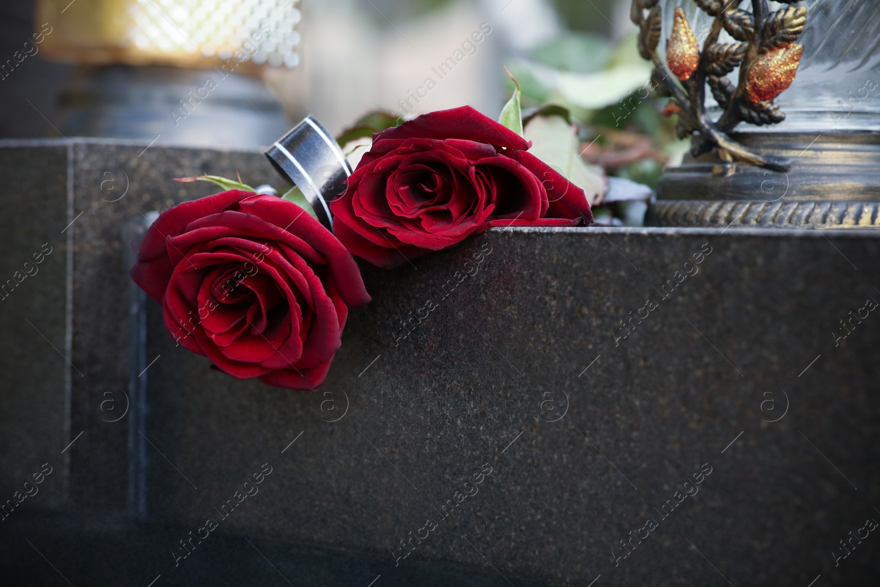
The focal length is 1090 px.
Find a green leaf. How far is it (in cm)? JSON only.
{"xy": [565, 154], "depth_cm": 40.5}
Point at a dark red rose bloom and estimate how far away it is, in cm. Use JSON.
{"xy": [448, 187], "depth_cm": 33.1}
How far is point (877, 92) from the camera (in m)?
0.362
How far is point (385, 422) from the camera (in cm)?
35.4
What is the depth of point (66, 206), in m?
0.421
